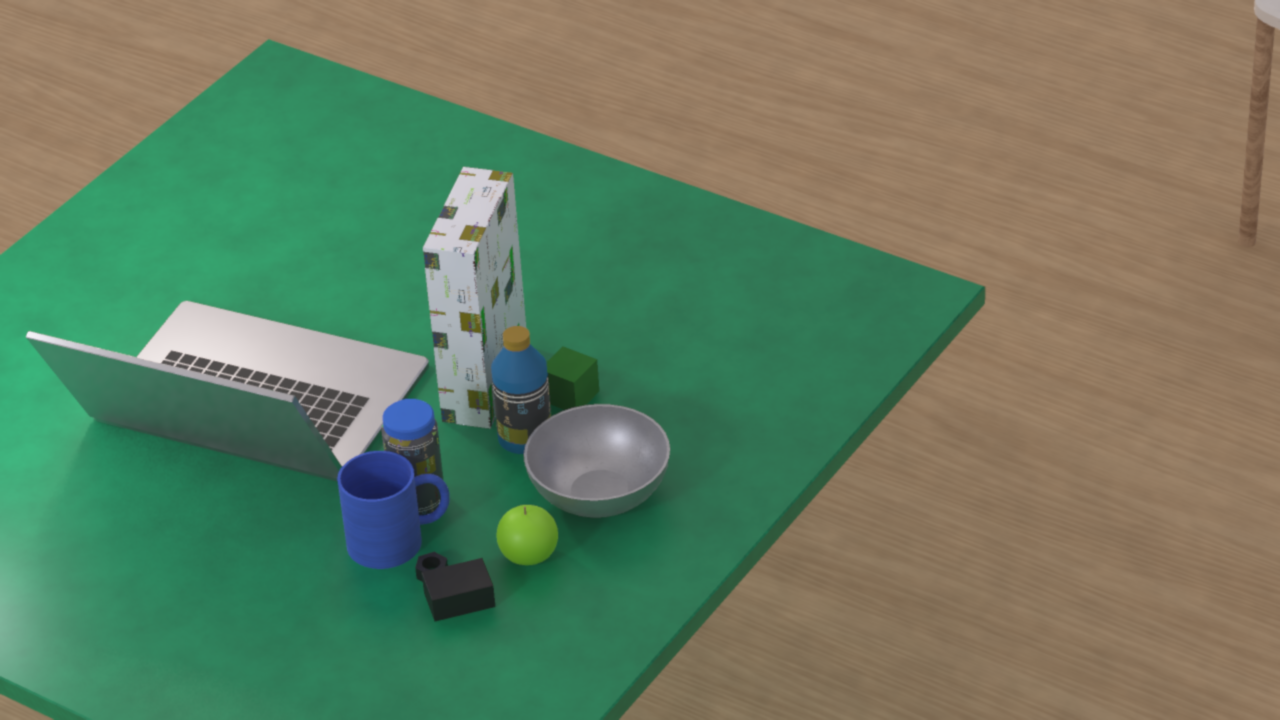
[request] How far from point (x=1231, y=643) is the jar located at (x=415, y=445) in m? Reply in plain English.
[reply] Looks like 1.5 metres.
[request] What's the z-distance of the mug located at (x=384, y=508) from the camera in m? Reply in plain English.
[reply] Around 3.6 metres.
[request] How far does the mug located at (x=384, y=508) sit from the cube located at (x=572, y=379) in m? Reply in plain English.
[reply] 0.3 metres
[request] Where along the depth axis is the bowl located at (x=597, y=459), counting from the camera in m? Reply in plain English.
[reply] Around 3.8 metres.
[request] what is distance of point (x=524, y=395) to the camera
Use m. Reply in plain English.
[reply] 3.8 metres.
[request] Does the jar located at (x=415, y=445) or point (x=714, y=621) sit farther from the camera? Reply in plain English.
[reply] Probably point (x=714, y=621).
